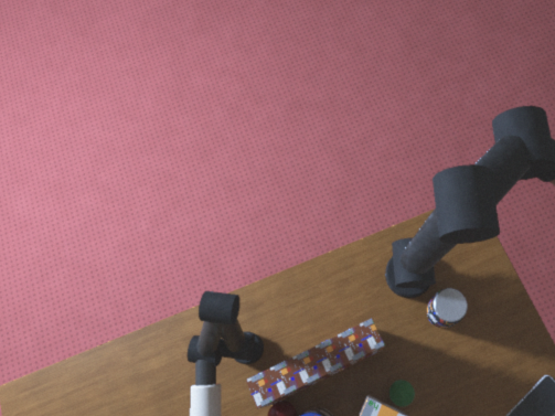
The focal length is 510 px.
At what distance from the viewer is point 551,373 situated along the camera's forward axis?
109.3 centimetres

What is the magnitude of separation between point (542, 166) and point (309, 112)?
164.7 centimetres

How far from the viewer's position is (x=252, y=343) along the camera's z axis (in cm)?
112.3

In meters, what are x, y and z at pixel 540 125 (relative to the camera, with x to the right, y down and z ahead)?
(0.415, -0.131, 0.763)

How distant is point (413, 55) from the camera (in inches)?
92.63

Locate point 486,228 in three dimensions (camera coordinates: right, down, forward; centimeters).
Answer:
(28.9, 2.9, 67.6)

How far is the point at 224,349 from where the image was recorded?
1.104 m

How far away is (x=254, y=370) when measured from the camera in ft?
3.975

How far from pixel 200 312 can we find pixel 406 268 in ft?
1.400

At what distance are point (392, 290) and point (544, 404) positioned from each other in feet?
1.362

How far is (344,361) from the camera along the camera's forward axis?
1.010 m

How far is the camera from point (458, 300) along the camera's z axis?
106.1 cm

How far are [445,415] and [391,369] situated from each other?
0.154 metres

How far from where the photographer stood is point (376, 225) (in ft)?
6.953

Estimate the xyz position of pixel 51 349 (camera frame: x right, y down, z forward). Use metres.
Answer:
(-0.917, 0.579, 2.187)

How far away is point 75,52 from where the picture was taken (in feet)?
8.753
